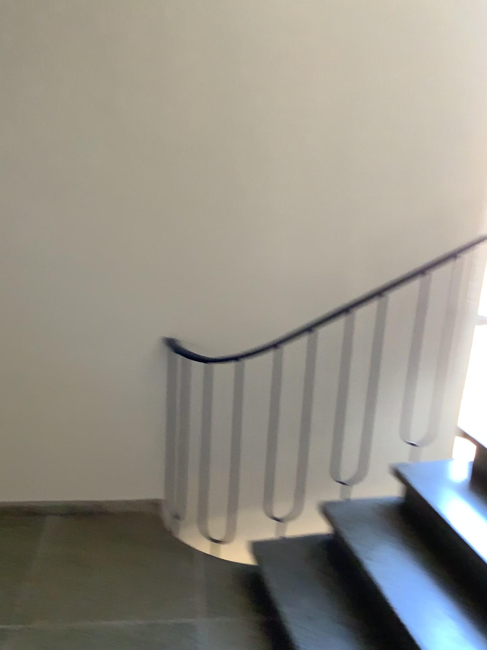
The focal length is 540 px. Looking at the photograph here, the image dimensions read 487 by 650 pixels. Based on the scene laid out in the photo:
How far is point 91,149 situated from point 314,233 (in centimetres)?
103

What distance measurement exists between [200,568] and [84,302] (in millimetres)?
1259

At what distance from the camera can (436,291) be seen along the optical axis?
2.61 m

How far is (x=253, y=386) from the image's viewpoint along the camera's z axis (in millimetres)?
2613

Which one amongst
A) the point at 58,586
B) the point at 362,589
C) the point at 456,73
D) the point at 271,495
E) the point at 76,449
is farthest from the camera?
the point at 271,495

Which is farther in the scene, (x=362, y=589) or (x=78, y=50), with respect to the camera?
(x=78, y=50)

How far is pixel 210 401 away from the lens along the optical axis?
261 centimetres

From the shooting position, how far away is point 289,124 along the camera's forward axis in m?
2.33

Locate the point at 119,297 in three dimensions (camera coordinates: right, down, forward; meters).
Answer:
(-0.55, -0.09, 2.42)

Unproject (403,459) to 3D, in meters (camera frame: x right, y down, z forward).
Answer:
(0.84, 0.74, 2.82)

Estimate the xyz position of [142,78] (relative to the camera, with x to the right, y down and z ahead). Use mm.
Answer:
(-411, -977, 2209)

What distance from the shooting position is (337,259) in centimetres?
251

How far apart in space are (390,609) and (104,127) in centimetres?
211

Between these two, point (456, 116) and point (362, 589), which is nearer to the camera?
point (362, 589)

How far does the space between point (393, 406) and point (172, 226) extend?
1.42 meters

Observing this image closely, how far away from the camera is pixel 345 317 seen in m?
2.58

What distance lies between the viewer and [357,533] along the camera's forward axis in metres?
2.16

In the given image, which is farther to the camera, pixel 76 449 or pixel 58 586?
pixel 76 449

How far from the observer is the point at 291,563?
2.17 metres

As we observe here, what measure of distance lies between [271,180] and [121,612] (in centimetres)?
184

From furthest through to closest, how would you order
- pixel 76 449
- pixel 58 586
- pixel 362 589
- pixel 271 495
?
pixel 271 495 → pixel 76 449 → pixel 58 586 → pixel 362 589

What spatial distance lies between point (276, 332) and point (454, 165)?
112 cm

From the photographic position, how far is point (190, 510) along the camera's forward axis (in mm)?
2740
